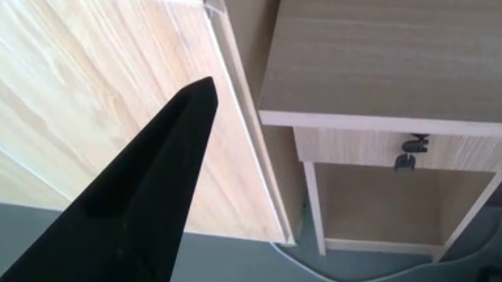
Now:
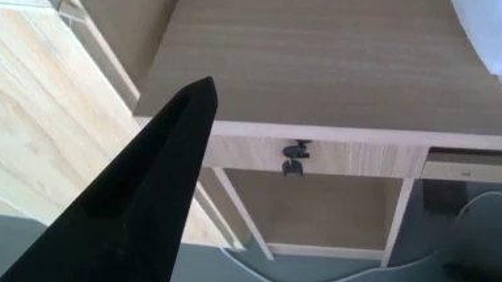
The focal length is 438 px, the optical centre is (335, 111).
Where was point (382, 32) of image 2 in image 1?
[494, 27]
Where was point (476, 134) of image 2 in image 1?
out of view
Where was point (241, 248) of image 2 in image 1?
[293, 243]
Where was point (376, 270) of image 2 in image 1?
[425, 266]
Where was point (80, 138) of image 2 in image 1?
hidden
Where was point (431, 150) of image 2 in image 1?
out of view
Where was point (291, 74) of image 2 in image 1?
[412, 68]
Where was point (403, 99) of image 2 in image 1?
out of view
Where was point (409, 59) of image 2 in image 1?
out of view
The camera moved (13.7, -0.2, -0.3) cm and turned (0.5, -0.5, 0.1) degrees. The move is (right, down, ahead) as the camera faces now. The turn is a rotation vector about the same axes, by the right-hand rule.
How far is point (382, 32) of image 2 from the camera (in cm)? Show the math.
Same point in image 1: (494, 27)
Lens distortion: small
Without the rotation = (494, 27) rotated by (-0.5, 0.5, -0.1) degrees = (498, 30)
Parallax in x = 498 − 382 = 116 px
Pixels from centre = 498 − 335 = 163 px
Depth = (focal length × move right − pixels from centre × move ahead) / parallax = (438 × 13.7 − 163 × (-0.3)) / 116 = (6000.6 − (-48.9)) / 116 = 6049.5 / 116 = 52.2 cm
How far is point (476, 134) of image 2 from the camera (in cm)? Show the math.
Same point in image 1: out of view, so can't triangulate
Depth ≈ 43.8 cm
